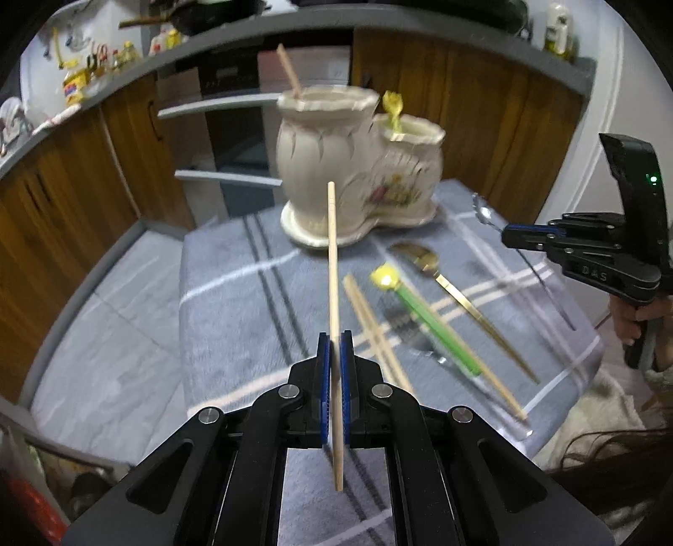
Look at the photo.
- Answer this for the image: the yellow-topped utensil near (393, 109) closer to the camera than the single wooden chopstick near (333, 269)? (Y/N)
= N
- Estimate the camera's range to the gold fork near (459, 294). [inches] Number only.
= 9.4
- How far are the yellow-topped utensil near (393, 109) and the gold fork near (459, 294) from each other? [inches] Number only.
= 8.4
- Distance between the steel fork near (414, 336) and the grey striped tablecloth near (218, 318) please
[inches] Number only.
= 6.8
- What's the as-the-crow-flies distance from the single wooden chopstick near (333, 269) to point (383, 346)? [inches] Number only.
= 3.6
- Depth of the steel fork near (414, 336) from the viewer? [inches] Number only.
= 8.3
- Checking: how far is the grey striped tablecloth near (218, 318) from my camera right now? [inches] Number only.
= 8.5
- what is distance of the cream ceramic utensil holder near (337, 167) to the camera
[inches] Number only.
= 7.5
